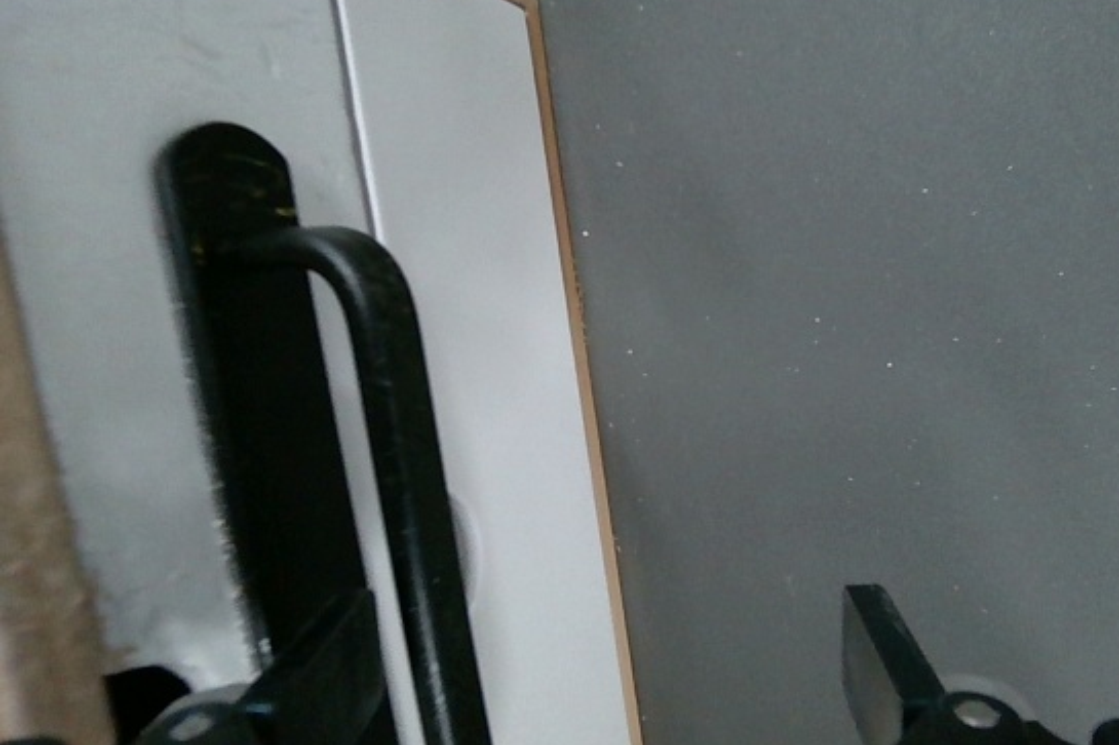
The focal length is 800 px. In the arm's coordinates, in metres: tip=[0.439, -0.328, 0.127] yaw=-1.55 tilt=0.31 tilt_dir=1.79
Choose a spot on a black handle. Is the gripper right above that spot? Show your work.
Black handle: at (391, 454)
Going straight down, the gripper lands at: (745, 454)
Gap right in the picture ≈ -0.031 m
Gap up in the picture ≈ 0.045 m
Picture right, in the arm's axes = (cos(yaw), sin(yaw)) = (cos(-1.55), sin(-1.55)) = (0.021, -1.000)
Picture up, in the arm's axes = (-sin(yaw), cos(yaw)) = (1.000, 0.021)
Move = gap right × picture right + gap up × picture up = -0.031 × (0.021, -1.000) + 0.045 × (1.000, 0.021) = (0.044, 0.032) m
Goal = tip + move = (0.439, -0.328) + (0.044, 0.032) = (0.483, -0.296) m
Length of the move = √(0.044² + 0.032²) = 0.054 m
Lined up (within 0.02 m)? 0.054 ≥ 0.02, so no
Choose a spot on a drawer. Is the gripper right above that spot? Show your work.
Drawer: at (465, 372)
Going straight down, the gripper lands at: (745, 454)
Gap right in the picture ≈ -0.059 m
Gap up in the picture ≈ 0.045 m
Picture right, in the arm's axes = (cos(yaw), sin(yaw)) = (cos(-1.55), sin(-1.55)) = (0.021, -1.000)
Picture up, in the arm's axes = (-sin(yaw), cos(yaw)) = (1.000, 0.021)
Move = gap right × picture right + gap up × picture up = -0.059 × (0.021, -1.000) + 0.045 × (1.000, 0.021) = (0.044, 0.060) m
Goal = tip + move = (0.439, -0.328) + (0.044, 0.060) = (0.483, -0.268) m
Length of the move = √(0.044² + 0.060²) = 0.074 m
Lined up (within 0.02 m)? 0.074 ≥ 0.02, so no
